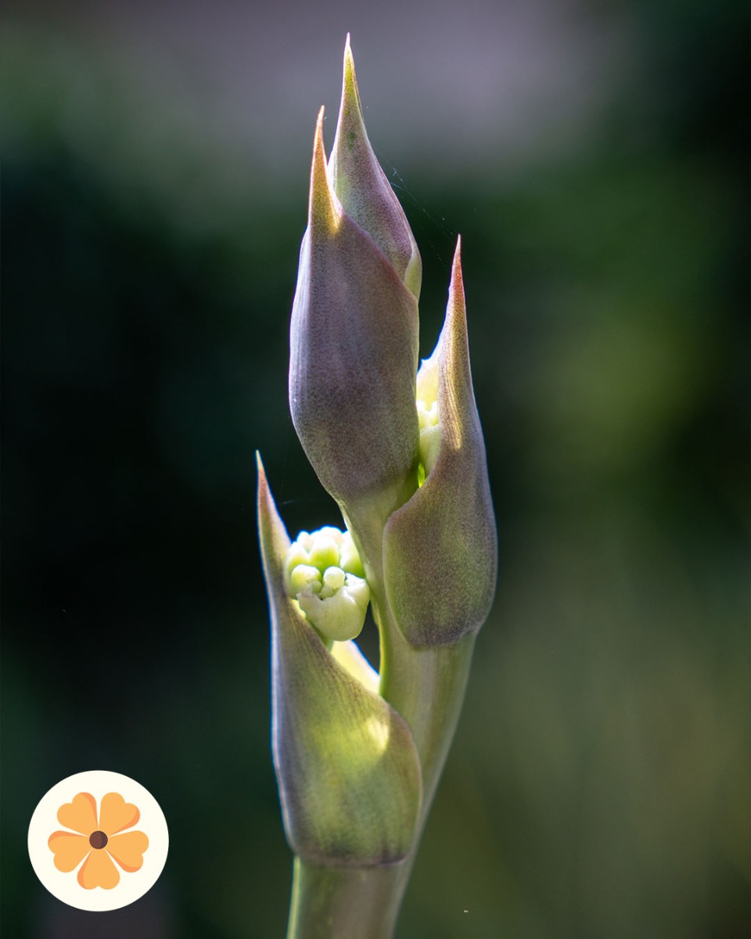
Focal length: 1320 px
- will need to grip the agave flower bud seen at (357, 329), how wide is it
- It's about 1.7 centimeters across.
- will need to grip the white flower cluster seen at (328, 582), how wide is it
- It's about 1.1 centimeters across.
- Could you tell me how long the white flower cluster seen at (328, 582) is in the real world?
- That's around 1.6 centimeters.
- The agave flower bud seen at (357, 329) — real length?
- Somewhere around 6.5 centimeters.
